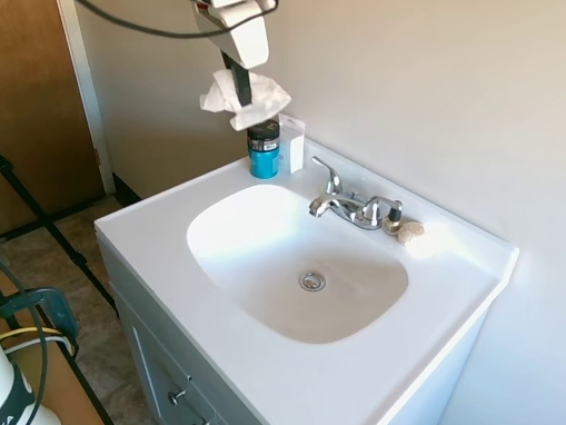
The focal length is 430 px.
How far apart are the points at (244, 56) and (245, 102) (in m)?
0.140
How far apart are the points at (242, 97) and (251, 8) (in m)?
0.164
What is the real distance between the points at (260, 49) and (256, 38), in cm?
1.5
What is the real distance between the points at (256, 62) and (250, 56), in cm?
1.2
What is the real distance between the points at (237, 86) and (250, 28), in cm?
13.6
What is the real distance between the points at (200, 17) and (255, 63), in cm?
17.7
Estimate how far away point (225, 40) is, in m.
0.571
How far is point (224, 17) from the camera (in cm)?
50.8
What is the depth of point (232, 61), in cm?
60.9
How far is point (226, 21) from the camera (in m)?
0.508
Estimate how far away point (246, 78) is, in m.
0.638
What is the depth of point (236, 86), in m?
0.652
